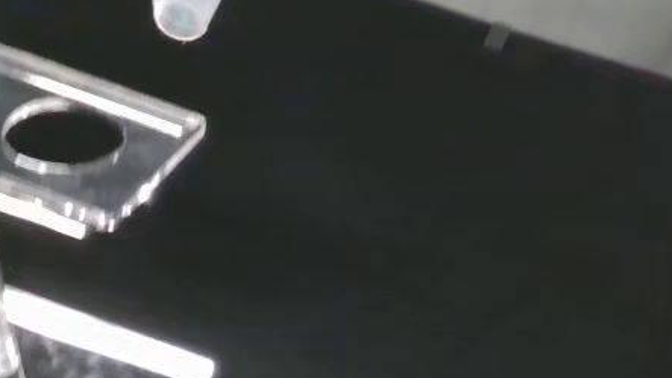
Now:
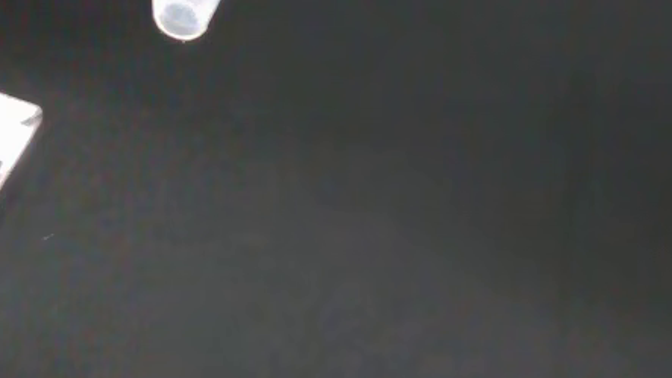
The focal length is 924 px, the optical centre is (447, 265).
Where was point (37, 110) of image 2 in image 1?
[211, 362]
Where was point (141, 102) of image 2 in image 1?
[299, 355]
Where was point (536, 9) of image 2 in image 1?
[665, 263]
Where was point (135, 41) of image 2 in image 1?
[299, 301]
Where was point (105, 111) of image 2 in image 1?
[268, 363]
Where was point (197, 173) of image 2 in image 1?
out of view
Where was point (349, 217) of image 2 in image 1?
out of view
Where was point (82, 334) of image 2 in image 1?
out of view
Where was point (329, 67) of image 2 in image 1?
[468, 320]
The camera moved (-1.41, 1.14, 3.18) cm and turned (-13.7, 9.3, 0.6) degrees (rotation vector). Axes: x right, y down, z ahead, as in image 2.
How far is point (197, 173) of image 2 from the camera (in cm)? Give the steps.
In image 1: out of view, so can't triangulate
Depth by eye ~ 48.2 cm
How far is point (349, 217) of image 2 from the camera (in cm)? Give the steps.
In image 1: out of view, so can't triangulate
Depth by eye ~ 49.6 cm
